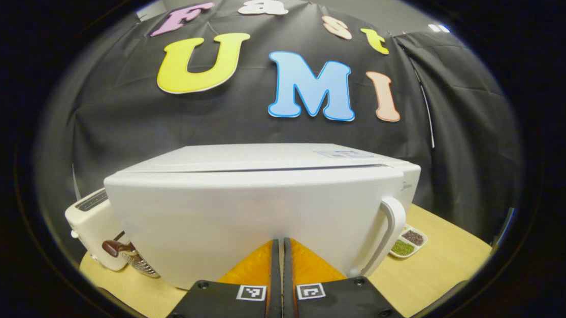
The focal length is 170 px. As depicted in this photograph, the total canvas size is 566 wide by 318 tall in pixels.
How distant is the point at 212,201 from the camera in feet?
0.415

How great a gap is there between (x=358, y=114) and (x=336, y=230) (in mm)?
605

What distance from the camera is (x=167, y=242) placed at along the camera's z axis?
0.411 ft

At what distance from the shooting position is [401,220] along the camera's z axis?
0.436 ft

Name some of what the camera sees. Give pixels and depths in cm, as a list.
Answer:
- white microwave door (257, 219): 13.7 cm

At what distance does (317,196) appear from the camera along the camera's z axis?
0.469 feet

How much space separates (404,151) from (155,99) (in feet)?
3.696

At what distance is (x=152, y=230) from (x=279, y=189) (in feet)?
0.504

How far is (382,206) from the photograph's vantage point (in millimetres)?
158

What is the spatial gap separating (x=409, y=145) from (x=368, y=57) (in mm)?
589

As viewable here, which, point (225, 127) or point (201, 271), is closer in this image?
point (201, 271)

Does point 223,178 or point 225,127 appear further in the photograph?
point 225,127

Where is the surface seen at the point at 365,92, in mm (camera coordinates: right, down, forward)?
(375, -348, 617)

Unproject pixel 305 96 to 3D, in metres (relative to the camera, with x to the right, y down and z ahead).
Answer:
(0.082, -0.261, 0.549)

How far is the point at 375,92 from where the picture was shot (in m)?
0.632

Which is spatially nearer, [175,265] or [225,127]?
[175,265]

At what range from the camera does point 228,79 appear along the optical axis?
18.30 inches

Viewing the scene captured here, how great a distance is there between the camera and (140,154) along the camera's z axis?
39.0 cm
